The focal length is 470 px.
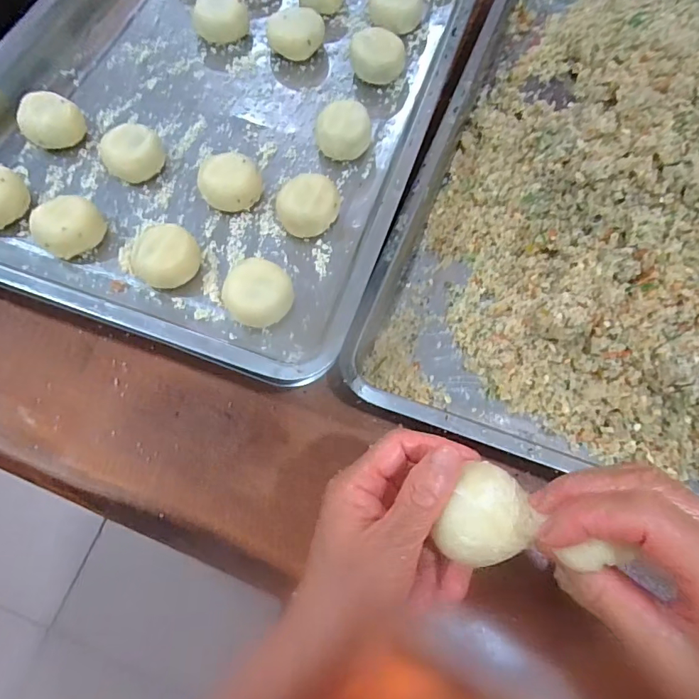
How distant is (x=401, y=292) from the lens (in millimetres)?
410

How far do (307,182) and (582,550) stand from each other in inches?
12.65

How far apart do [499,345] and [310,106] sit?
0.972 ft

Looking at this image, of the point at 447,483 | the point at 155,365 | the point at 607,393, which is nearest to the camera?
the point at 447,483

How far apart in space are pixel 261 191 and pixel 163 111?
0.15 metres

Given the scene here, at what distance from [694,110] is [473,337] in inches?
9.18

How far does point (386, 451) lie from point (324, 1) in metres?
0.52

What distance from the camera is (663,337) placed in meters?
0.35

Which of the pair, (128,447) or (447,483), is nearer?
(447,483)

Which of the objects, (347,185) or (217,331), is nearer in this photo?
(217,331)

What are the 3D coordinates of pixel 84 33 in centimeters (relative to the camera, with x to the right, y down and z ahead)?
(-28.0, -33.4, 49.3)

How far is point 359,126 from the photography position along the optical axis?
0.41 metres

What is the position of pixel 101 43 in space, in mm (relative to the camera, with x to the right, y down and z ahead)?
(-260, -321, 490)

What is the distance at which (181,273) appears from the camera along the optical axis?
1.217 feet

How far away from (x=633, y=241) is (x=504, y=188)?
12.1 centimetres

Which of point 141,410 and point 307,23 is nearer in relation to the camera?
point 141,410

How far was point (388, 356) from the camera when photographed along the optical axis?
38.4 cm

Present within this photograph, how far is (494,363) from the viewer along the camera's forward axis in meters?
0.38

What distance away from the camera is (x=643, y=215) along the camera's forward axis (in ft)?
1.21

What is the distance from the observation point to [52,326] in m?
0.41

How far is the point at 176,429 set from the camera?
0.38m

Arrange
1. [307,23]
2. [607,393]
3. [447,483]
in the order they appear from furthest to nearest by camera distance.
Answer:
[307,23] → [607,393] → [447,483]

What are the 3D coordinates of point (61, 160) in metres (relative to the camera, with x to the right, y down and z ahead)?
(-0.268, -0.176, 0.434)
